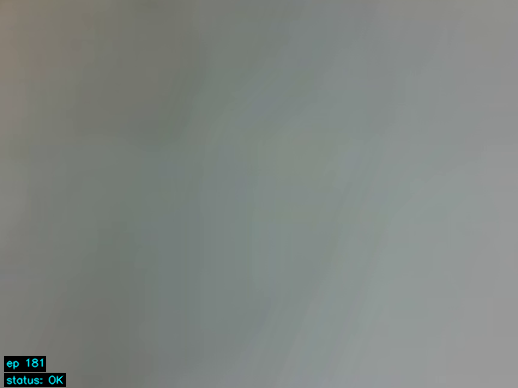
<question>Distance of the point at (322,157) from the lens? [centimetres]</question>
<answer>34.3</answer>
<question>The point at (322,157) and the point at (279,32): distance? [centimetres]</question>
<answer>6.4</answer>
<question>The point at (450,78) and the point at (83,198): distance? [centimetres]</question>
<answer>18.4</answer>
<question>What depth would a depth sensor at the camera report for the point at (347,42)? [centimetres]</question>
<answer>35.4</answer>
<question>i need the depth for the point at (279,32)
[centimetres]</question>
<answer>35.1</answer>
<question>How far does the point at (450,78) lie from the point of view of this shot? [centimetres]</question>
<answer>35.5</answer>
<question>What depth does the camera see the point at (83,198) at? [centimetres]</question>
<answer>33.0</answer>
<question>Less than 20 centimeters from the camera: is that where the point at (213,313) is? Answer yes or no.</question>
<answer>No.</answer>
